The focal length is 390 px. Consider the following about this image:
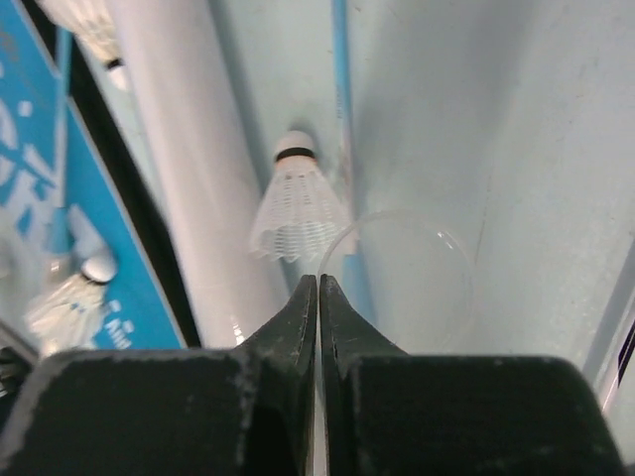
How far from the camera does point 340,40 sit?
0.233m

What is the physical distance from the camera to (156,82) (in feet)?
0.786

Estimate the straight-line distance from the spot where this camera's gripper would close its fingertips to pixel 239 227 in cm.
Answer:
10.4

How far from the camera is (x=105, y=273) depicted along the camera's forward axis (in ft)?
1.133

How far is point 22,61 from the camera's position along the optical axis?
373mm

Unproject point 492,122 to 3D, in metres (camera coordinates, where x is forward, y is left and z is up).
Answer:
(0.204, -0.091, 0.062)

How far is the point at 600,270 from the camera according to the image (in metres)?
0.192

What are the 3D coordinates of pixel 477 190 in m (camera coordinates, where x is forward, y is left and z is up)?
(0.214, -0.086, 0.027)

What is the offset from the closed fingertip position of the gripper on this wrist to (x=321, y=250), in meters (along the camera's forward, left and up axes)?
(0.108, -0.001, 0.010)

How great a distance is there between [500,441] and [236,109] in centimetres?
25.7

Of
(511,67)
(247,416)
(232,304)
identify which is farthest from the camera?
(232,304)

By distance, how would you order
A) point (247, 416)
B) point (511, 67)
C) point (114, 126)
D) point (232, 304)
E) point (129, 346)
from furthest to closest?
point (129, 346) → point (114, 126) → point (232, 304) → point (511, 67) → point (247, 416)

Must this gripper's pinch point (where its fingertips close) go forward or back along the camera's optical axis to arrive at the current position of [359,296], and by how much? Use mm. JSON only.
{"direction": "forward", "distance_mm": 98}

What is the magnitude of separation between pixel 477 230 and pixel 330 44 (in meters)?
0.143

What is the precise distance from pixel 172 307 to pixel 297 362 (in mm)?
287

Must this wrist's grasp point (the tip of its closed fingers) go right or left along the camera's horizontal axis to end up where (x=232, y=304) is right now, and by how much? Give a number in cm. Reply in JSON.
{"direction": "left", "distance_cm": 5.4}

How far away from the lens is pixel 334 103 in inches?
9.58

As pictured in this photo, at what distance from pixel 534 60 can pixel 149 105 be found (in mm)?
223

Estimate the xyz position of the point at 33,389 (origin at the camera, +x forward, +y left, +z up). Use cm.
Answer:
(3.3, 2.5, -1.3)

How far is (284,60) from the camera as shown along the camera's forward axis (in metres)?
0.255

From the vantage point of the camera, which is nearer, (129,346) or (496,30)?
(496,30)

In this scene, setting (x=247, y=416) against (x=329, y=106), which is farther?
(x=329, y=106)

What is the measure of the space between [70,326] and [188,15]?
0.278 metres

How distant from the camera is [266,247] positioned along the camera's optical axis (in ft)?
0.799

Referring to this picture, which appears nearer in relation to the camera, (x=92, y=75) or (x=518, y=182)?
(x=518, y=182)

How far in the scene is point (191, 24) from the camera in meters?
0.236

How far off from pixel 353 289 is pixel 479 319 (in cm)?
7.7
